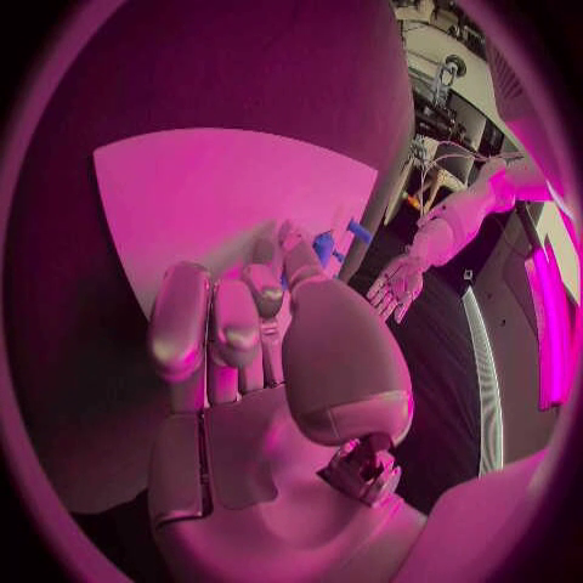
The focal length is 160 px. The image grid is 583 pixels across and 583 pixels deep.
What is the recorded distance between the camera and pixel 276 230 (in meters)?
0.14

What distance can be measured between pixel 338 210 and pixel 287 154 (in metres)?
0.14

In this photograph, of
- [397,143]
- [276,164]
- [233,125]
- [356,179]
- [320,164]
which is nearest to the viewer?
[233,125]

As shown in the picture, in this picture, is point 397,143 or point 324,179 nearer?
point 324,179

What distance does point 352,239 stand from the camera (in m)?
0.39

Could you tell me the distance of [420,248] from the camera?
356 mm

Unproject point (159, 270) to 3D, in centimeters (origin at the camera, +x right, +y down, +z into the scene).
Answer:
(-7.4, -0.9, 7.7)

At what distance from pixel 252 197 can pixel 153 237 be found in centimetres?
6.6

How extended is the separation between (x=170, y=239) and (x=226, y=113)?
62 millimetres

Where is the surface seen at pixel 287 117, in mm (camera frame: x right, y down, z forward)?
(-1, -96, 89)

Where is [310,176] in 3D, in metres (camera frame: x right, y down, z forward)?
(0.021, -0.086, 0.140)

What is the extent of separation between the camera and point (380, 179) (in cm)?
33.0

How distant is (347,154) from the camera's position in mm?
169

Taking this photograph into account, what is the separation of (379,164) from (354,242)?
0.582 ft

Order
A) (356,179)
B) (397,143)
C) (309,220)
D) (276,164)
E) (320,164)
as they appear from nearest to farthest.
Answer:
(276,164), (320,164), (309,220), (356,179), (397,143)

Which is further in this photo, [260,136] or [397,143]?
[397,143]

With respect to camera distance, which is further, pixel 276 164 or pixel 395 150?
pixel 395 150

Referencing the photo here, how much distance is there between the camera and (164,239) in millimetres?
72

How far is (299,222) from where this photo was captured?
164 millimetres

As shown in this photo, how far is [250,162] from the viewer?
90 mm

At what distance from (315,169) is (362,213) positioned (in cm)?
23.7

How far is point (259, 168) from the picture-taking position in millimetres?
97

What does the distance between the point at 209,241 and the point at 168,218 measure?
0.101 feet
